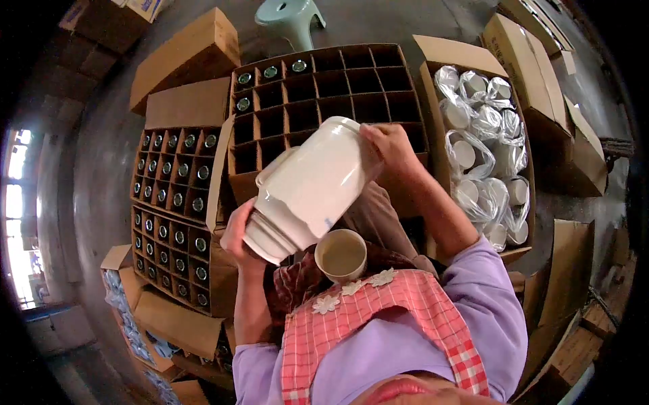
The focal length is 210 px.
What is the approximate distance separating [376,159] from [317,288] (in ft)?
0.97

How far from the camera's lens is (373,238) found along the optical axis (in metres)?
0.41

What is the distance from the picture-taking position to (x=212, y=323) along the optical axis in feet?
2.05

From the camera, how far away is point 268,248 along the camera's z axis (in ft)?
0.95

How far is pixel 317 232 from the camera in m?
0.30

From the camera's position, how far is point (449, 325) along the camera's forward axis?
17.2 centimetres

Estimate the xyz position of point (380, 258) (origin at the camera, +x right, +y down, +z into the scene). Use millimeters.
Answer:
(121, 112, 409)

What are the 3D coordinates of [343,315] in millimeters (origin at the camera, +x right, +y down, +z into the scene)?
(31, 151, 256)

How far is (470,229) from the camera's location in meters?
0.29

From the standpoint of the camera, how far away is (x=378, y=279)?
29.2 centimetres

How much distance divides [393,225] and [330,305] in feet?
0.72

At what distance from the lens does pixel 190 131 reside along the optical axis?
685 mm

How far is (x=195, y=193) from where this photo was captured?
27.00 inches

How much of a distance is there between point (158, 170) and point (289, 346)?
0.88m

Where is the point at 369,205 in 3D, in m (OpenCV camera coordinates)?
(0.095, 0.003, 0.409)
